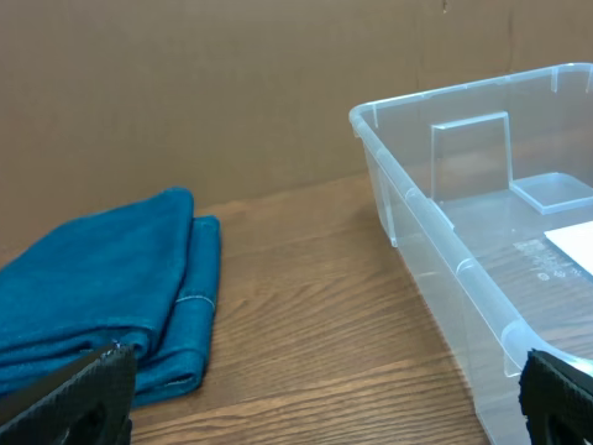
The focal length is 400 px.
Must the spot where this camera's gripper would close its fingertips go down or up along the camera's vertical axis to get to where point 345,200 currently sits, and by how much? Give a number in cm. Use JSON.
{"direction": "up", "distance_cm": 6.4}

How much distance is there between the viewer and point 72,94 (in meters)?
0.546

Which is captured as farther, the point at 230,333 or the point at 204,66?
the point at 204,66

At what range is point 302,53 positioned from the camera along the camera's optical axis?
545 millimetres

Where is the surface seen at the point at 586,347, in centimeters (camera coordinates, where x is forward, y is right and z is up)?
(26.5, 20.5, -8.9)

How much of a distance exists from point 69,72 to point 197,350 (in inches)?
16.61

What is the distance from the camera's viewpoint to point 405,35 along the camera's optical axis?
54.6cm

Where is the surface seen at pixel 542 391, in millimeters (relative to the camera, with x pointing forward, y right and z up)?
(82, 53, -36)

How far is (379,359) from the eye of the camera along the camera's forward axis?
0.990ft

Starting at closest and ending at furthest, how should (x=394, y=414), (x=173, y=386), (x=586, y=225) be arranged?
1. (x=394, y=414)
2. (x=173, y=386)
3. (x=586, y=225)

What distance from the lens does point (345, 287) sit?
386 millimetres

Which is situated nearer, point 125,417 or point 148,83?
point 125,417

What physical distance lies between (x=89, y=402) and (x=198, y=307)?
0.286 metres

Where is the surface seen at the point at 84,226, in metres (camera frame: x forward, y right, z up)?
(0.497, -0.252, -0.005)

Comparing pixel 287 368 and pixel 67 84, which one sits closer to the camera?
pixel 287 368

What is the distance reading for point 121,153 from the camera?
586 millimetres

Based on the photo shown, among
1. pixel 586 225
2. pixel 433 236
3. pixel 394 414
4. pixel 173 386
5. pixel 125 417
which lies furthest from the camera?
pixel 586 225

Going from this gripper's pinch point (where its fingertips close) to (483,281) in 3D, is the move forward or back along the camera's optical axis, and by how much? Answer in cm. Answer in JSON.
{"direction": "forward", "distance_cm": 7.0}

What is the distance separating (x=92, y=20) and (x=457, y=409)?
573mm

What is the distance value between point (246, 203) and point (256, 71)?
188 mm

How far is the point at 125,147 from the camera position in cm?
58.3

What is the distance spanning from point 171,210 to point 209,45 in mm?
224

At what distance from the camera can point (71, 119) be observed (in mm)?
560

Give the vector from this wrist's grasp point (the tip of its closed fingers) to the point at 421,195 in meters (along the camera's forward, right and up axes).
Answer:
(0.145, 0.070, 0.050)

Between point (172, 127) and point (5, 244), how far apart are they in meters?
0.320

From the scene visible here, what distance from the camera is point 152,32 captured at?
20.47 inches

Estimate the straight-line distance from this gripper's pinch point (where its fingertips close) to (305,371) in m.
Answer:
0.227
